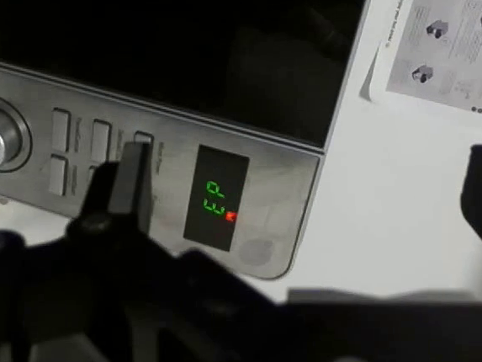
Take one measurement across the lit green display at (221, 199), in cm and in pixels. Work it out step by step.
Physical size ≈ 2.4 cm
Edges: (190, 193), (240, 203)
Apparent size = √((240 - 190)² + (203 - 193)²) = 51 px
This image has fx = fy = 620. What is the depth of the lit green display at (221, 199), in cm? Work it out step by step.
Distance from the camera = focal length × physical size / apparent size = 620 × 2.4 / 51 = 29.2 cm
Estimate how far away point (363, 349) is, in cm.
8.0
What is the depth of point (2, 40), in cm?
30.0
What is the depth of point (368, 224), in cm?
79.3
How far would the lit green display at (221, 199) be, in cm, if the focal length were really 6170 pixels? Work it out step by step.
Distance from the camera = focal length × physical size / apparent size = 6170 × 2.4 / 51 = 290.4 cm
